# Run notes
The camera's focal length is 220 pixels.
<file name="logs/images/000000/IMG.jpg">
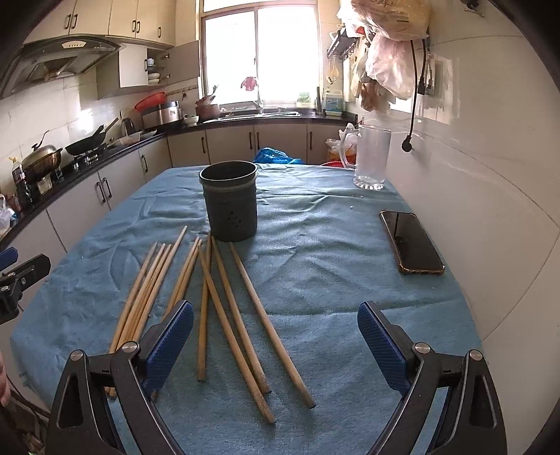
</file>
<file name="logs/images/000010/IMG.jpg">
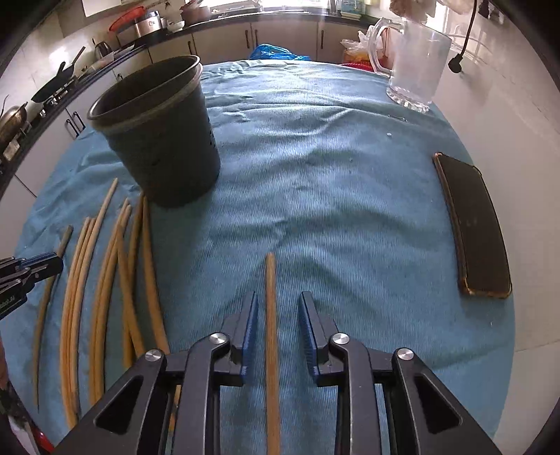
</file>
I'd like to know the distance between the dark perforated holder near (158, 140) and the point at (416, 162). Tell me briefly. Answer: 0.234 m
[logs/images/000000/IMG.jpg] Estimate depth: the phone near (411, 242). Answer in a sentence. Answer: Its depth is about 0.296 m.
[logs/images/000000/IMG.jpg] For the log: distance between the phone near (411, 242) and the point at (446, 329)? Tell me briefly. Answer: About 0.159 m, straight-line.
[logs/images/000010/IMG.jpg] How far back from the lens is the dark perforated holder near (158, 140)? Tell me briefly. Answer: Looks like 0.105 m.
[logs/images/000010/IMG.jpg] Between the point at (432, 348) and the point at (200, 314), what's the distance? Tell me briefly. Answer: 0.162 m
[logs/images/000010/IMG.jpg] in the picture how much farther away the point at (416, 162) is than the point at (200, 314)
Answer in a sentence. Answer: The point at (416, 162) sits 0.054 m further back.
